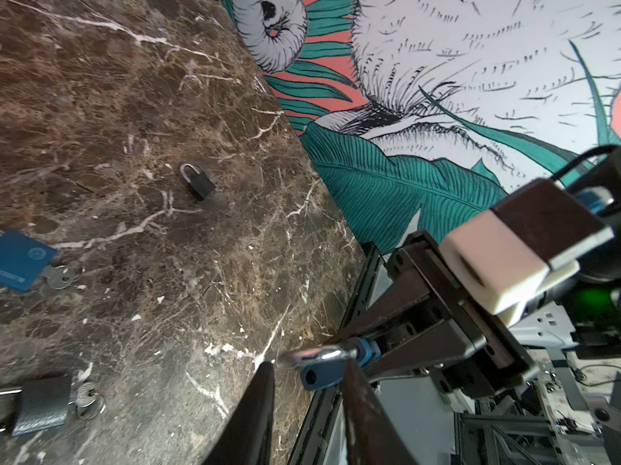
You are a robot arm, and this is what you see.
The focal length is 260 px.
In the depth comparison of point (191,313) and point (110,240), the closer one is point (110,240).
The nearer to the camera, of point (590,176) and point (366,142), is point (590,176).
distance from point (199,116) to point (372,340) is roughly 40.3 centimeters
